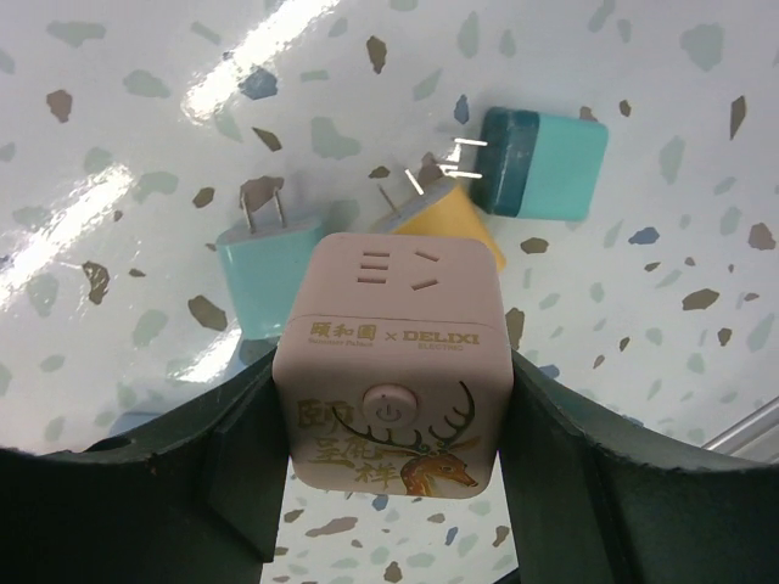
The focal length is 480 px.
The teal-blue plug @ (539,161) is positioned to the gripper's right.
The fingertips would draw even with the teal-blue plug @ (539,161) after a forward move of 7.8 centimetres.
